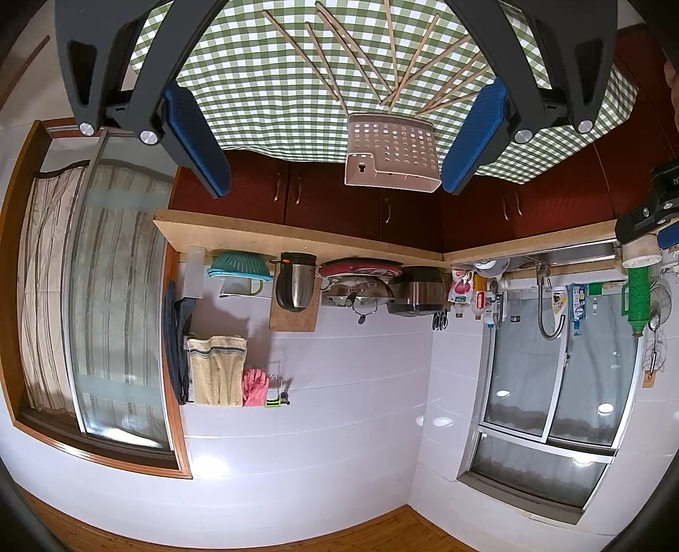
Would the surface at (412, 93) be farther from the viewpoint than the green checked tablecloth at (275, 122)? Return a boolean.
false
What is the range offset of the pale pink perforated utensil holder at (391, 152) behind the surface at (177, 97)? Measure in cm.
My estimate is 39.8 centimeters.
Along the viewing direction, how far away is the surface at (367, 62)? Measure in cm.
Somewhere near 33.1 centimeters.
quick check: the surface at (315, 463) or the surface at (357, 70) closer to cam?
the surface at (357, 70)
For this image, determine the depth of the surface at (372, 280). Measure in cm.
The surface at (372, 280) sits about 116.3 centimeters away.
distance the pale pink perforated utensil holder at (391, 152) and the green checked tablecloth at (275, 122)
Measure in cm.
I get 26.8 centimeters.
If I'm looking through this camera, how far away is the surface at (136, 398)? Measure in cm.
Approximately 108.6 centimeters.
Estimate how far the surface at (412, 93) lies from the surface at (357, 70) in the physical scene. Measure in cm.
I'd say 11.5 centimeters.
